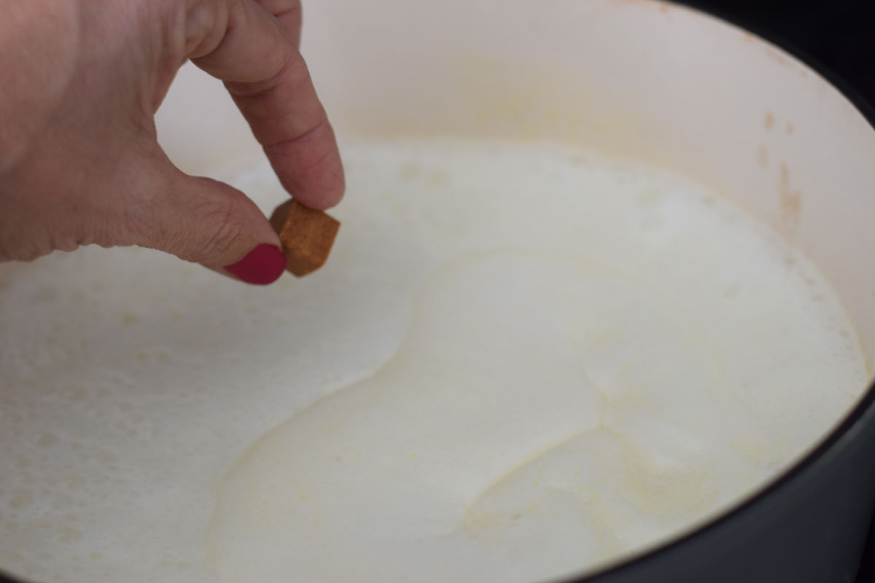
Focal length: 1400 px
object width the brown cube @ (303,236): 0.6 inches.
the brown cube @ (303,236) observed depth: 14.0 inches.
